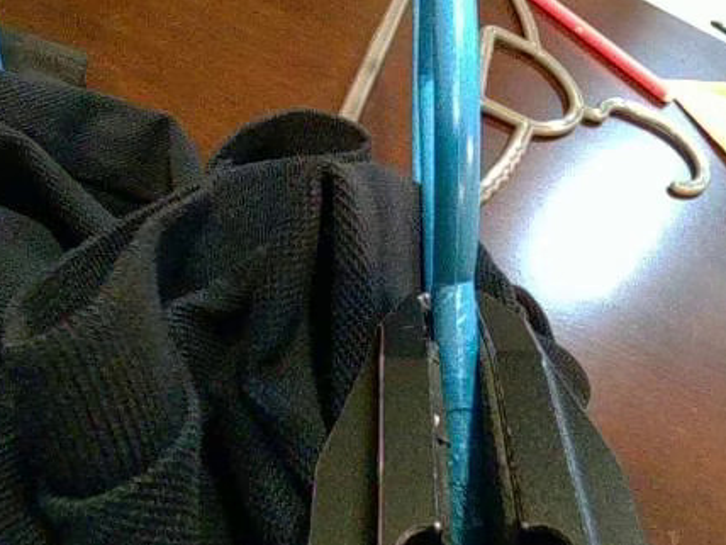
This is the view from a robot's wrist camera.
Which one is closer to the lens, point [148, 196] or point [102, 408], in this image? Format: JSON
=> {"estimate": "point [102, 408]"}
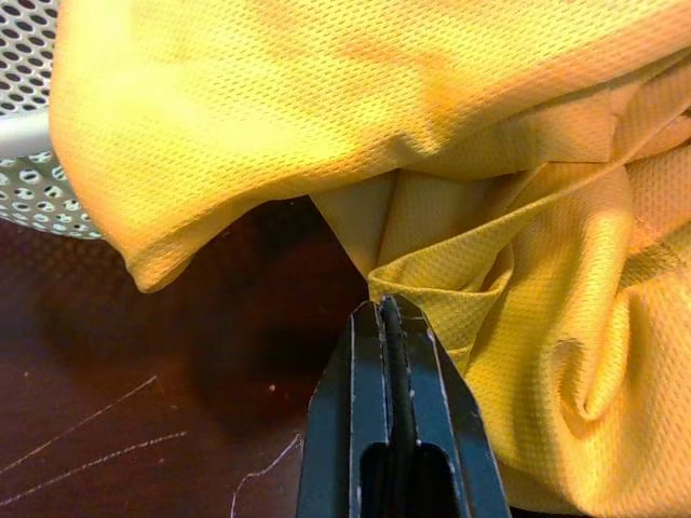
Which one is closer to the lens, point [599, 452] or point [89, 425], in this image? Format: JSON
=> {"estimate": "point [599, 452]"}
